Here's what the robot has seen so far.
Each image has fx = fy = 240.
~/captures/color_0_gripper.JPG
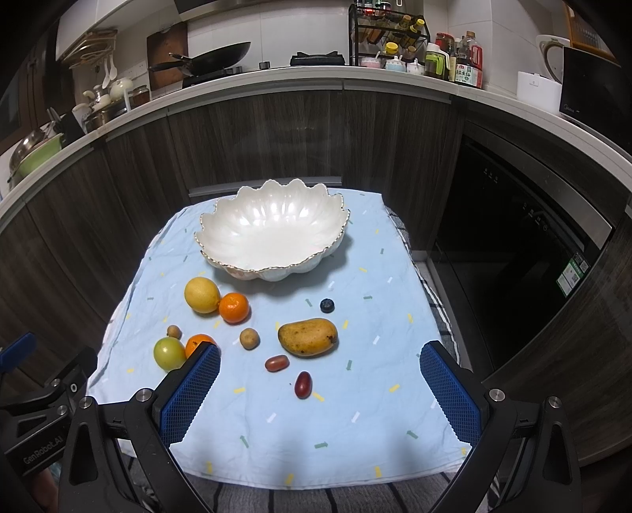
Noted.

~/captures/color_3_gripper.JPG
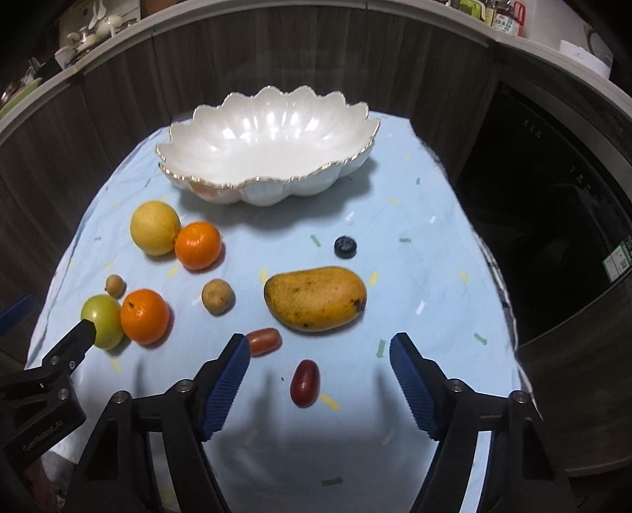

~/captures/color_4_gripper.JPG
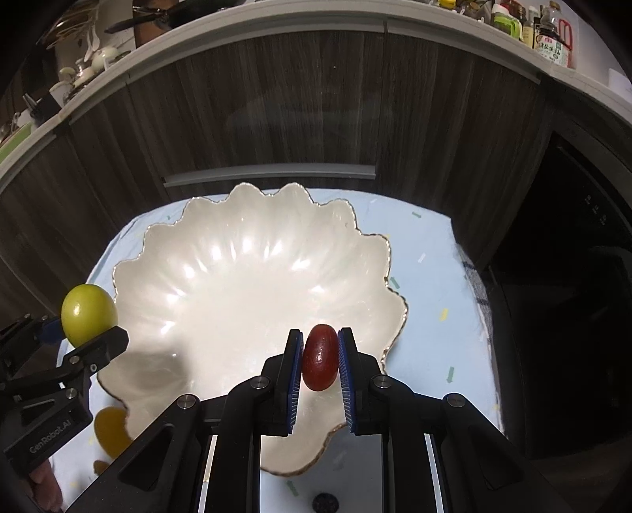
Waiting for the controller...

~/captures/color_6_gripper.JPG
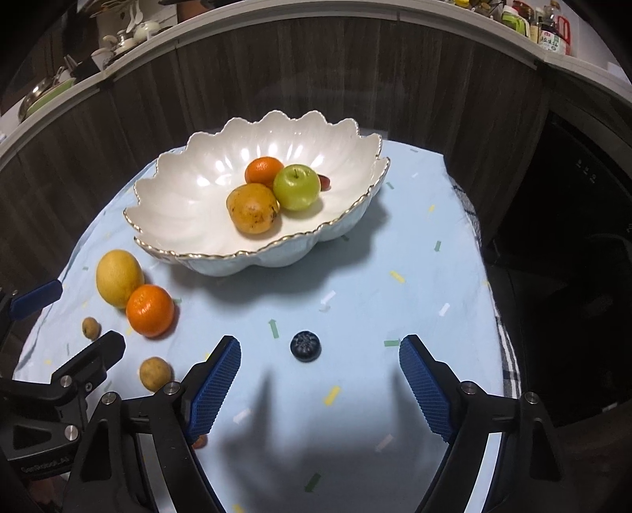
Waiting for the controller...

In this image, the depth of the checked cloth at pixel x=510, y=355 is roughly six inches.
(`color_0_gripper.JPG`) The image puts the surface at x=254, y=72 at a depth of twenty inches.
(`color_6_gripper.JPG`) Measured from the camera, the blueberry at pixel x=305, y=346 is six inches away.
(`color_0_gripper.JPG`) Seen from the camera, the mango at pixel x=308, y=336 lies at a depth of eleven inches.
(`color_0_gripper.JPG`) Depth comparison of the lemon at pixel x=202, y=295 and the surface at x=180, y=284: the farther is the surface at x=180, y=284.
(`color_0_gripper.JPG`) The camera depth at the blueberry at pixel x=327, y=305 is fourteen inches.
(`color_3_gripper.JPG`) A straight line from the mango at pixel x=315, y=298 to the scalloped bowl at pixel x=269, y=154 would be ten inches long.
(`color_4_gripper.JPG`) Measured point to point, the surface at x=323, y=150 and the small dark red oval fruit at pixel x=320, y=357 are nineteen inches apart.
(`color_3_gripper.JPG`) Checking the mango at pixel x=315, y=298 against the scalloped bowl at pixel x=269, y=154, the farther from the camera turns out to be the scalloped bowl.
